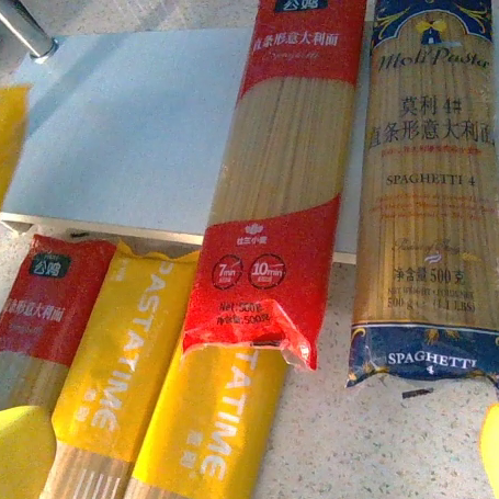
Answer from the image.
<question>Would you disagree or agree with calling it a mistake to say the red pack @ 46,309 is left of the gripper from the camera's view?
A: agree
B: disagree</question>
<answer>B: disagree</answer>
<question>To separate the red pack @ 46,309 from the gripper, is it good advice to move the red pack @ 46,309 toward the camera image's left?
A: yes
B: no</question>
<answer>A: yes</answer>
